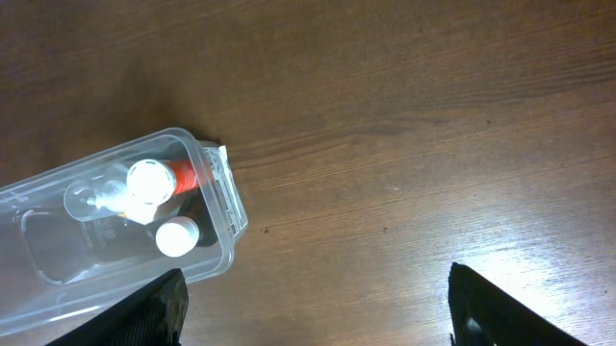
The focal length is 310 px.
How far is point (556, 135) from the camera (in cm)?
32.2
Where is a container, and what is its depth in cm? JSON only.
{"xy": [78, 262], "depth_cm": 39.3}
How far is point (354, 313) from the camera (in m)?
0.364
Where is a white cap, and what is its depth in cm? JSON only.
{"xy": [178, 231], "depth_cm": 25.2}
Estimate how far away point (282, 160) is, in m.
0.354
